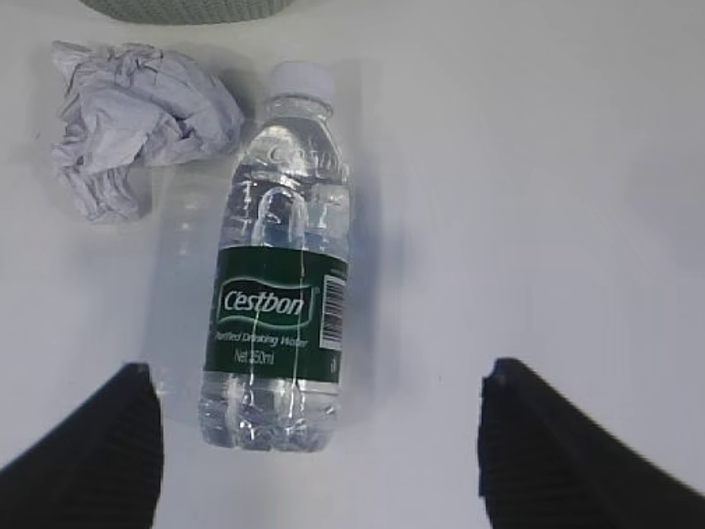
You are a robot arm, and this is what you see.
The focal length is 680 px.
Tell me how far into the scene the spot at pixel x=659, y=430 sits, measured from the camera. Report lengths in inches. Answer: ~13.1 inches
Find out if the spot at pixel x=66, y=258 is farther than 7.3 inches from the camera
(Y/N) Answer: Y
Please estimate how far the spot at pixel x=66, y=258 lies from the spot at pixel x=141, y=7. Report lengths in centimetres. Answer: ~13.2 centimetres
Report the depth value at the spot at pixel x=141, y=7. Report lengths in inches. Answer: ~13.2 inches
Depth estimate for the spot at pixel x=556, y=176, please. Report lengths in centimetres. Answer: ~35.4 centimetres
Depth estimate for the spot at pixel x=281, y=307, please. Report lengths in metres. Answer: ~0.282 metres
